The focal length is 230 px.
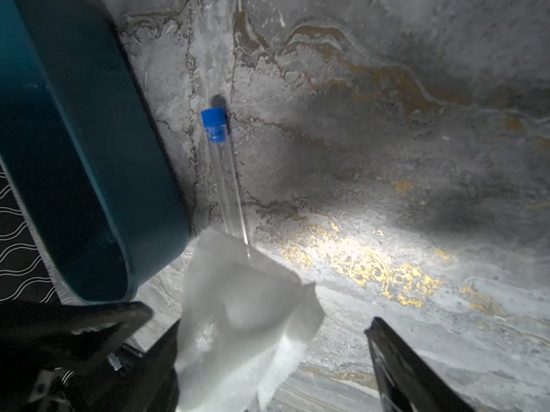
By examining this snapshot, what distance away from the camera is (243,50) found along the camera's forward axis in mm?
142

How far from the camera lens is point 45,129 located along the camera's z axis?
0.26 m

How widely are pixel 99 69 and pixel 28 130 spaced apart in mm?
154

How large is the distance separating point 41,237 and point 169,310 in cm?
15.2

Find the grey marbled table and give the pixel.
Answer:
(426, 142)

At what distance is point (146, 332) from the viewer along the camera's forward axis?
34.7cm

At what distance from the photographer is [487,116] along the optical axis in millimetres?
95

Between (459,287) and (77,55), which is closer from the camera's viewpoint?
(459,287)

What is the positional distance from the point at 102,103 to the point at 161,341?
0.16m

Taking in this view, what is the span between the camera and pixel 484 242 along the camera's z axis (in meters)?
0.11

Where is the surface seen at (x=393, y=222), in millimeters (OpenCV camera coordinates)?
(66, 8, 127)

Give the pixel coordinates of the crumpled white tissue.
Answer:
[243,313]

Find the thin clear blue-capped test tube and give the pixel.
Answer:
(224, 178)

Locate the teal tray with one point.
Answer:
(68,142)

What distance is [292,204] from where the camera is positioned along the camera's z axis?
0.16 m

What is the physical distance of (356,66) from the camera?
0.374 feet

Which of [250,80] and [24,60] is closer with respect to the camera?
[250,80]

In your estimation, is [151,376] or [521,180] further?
[521,180]

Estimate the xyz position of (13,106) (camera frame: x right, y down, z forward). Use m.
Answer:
(-0.269, -0.096, 0.243)

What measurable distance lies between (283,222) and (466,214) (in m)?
0.10

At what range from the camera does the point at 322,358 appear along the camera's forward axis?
18.5cm
